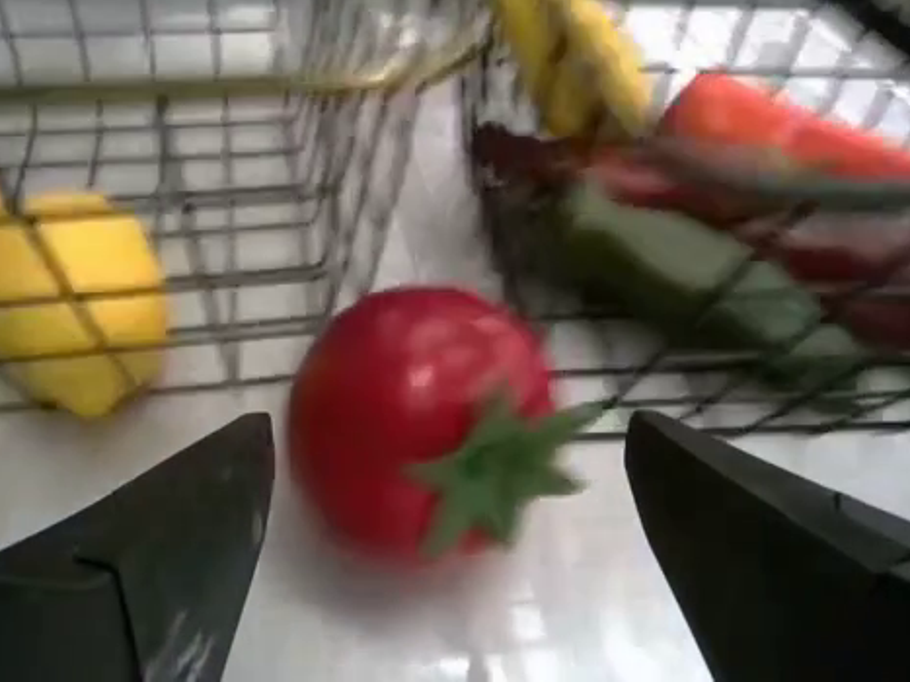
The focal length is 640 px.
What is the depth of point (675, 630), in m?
0.170
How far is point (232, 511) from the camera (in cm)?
8.7
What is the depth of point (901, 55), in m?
0.394
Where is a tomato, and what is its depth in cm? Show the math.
Position in the image: (425, 351)
Edges: (318, 511), (535, 339)
Apparent size = √((535 - 318)² + (511 - 339)²) = 277 px
Real size ≈ 6.4 cm
Depth = focal length × real size / apparent size = 640 × 6.4 / 277 = 14.8 cm
